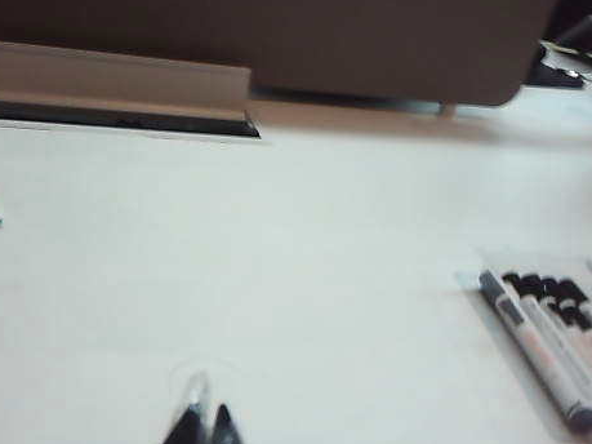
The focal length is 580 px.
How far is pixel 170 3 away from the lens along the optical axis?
2.232ft

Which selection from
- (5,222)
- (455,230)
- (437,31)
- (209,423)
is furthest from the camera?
(437,31)

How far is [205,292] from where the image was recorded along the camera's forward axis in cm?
39.7

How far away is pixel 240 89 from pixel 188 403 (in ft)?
1.623

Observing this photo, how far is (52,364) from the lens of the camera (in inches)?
12.46

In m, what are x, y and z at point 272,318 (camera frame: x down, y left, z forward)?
(0.063, 0.015, 0.388)

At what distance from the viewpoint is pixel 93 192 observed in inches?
19.06

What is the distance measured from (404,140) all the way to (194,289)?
0.429 metres

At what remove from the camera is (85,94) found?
67.8 centimetres

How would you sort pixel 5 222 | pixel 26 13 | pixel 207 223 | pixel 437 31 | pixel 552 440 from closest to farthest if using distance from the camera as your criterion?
pixel 552 440, pixel 5 222, pixel 207 223, pixel 26 13, pixel 437 31

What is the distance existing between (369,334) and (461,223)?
21.7cm

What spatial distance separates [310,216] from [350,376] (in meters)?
0.193

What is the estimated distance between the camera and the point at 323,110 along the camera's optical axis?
0.790m

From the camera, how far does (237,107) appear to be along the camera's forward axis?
73.6 cm

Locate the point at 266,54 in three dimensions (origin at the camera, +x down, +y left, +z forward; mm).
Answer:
(-217, 38, 750)

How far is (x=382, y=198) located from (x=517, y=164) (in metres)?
0.249

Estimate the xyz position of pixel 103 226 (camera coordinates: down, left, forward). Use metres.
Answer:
(0.004, 0.148, 0.444)

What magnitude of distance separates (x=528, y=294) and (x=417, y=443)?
173 mm

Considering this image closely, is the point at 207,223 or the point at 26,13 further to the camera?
the point at 26,13

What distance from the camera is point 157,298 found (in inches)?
15.03

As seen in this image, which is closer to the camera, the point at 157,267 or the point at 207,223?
the point at 157,267

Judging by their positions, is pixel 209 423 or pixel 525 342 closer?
pixel 209 423

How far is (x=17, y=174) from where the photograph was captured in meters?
0.487
